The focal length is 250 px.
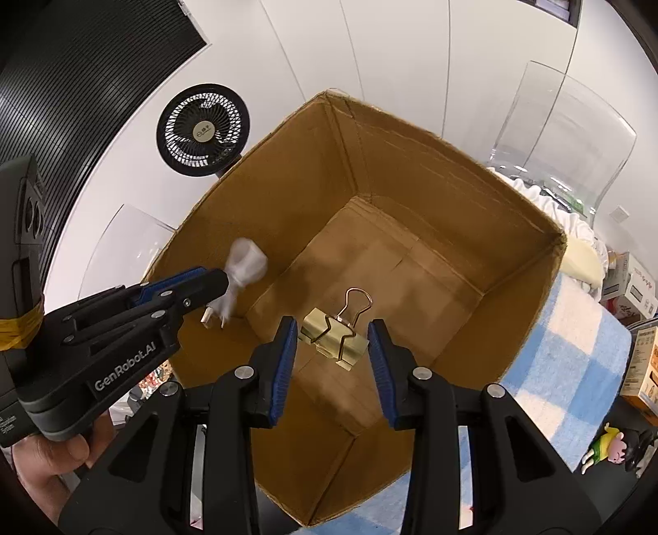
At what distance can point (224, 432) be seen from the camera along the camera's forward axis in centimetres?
4.9

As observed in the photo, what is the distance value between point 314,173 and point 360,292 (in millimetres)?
176

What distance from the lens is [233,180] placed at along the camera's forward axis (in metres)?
0.230

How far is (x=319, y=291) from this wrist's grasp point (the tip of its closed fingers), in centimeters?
24.7

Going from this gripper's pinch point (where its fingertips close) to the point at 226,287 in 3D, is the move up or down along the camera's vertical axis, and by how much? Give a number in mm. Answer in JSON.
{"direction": "up", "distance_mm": 19}

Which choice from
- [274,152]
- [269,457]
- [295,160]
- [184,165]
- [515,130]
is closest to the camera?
[269,457]

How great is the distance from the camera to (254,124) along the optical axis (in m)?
1.174

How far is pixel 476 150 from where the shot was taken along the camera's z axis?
0.964 meters

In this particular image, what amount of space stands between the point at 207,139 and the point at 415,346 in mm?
581

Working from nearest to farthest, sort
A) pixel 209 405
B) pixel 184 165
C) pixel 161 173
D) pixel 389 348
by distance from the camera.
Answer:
pixel 209 405 < pixel 389 348 < pixel 184 165 < pixel 161 173

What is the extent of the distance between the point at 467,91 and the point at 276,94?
0.973 m

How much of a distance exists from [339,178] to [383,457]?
340 mm

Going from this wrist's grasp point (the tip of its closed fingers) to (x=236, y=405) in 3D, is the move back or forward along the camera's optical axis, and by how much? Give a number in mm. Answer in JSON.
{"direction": "back", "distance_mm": 69}

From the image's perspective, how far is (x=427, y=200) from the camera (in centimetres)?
28.1

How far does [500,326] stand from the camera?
17.1cm

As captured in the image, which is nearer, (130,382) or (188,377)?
(130,382)

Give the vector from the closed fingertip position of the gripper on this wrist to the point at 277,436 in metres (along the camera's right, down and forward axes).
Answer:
(-0.050, 0.129, 0.064)

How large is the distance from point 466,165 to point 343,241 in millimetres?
238

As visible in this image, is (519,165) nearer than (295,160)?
No

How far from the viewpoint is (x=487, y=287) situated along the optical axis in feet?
0.967

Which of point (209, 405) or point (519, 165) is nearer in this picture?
point (209, 405)

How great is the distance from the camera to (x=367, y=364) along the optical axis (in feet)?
1.063

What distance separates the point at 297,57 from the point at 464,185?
51.42 inches

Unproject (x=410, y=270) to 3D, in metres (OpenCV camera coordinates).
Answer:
(0.115, 0.014, 0.352)

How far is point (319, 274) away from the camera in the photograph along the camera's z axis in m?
0.385

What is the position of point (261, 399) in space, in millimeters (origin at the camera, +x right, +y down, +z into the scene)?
(-21, 42, 68)

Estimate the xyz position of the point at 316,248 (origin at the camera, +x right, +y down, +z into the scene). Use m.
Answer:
(-0.021, -0.020, 0.401)
